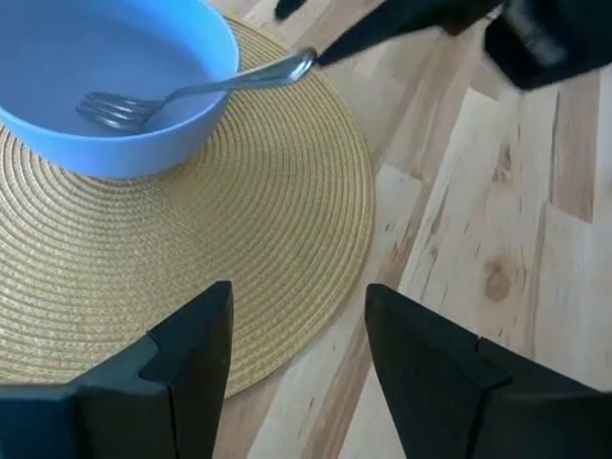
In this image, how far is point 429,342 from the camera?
75 mm

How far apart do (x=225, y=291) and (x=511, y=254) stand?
292mm

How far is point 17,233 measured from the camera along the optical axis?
0.787ft

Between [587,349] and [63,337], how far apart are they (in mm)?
342

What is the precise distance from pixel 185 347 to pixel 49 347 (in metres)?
0.20

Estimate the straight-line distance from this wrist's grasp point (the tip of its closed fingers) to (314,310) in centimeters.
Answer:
15.9

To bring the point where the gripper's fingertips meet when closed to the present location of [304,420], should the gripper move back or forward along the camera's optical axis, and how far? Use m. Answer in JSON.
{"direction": "forward", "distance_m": 0.122}

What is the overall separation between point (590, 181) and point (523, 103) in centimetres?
10.0

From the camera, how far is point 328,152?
13.19 inches

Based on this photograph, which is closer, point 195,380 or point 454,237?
point 195,380

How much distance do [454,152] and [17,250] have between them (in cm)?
34.5

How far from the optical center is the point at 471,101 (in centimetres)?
41.7

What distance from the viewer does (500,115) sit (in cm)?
41.7

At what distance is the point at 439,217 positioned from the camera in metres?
0.33

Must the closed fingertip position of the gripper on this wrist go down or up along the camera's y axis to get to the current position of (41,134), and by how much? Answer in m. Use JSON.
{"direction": "up", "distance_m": 0.067}

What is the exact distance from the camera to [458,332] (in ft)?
0.26

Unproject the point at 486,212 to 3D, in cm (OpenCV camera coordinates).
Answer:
(14.5, -1.4, 34.7)

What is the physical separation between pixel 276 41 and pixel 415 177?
18.6cm

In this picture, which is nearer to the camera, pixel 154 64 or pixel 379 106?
pixel 154 64

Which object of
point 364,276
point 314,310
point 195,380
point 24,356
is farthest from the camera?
point 364,276

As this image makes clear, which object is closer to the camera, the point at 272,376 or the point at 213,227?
the point at 272,376

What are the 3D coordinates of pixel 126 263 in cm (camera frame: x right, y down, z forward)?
(-11.2, 2.1, 24.9)

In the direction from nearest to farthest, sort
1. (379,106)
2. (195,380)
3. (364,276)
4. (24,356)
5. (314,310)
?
(195,380) < (24,356) < (314,310) < (364,276) < (379,106)

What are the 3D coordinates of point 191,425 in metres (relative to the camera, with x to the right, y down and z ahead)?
(-0.019, 0.032, 0.066)

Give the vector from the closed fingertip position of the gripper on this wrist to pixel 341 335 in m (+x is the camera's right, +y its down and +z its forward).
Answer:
(0.021, 0.047, 0.153)

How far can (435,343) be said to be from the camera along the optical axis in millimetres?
74

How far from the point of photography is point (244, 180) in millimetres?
302
